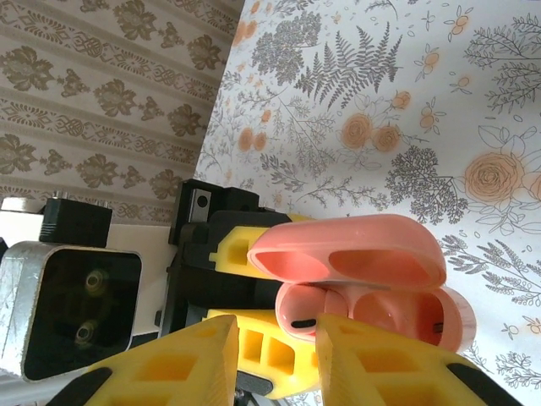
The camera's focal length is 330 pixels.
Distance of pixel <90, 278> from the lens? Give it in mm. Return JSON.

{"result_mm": 114}

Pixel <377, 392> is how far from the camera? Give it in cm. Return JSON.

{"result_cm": 5.6}

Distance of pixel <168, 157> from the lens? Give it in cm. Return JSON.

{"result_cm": 69.5}

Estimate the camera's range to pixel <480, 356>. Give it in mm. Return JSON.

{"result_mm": 246}

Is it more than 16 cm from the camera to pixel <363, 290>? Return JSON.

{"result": false}

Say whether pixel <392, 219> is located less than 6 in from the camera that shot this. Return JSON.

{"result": true}

